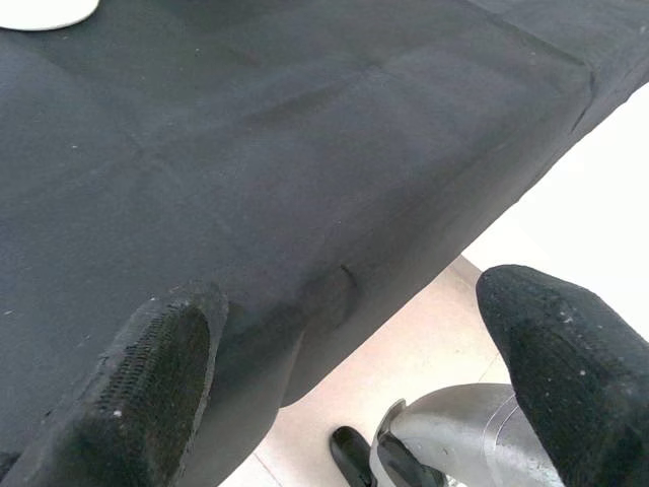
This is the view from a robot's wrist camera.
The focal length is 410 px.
- the spot at pixel <337, 110> depth from viewpoint (metres): 0.18
- the spot at pixel <121, 22> depth from viewpoint (metres): 0.18
- the spot at pixel <156, 321> depth from viewpoint (metres): 0.07
- the spot at pixel <574, 473> depth from viewpoint (metres): 0.07
- the spot at pixel <30, 333> depth from viewpoint (metres): 0.10
- the spot at pixel <337, 151> depth from viewpoint (metres): 0.17
- measured distance the spot at pixel <583, 397> to the spot at pixel <156, 321> (metres): 0.07
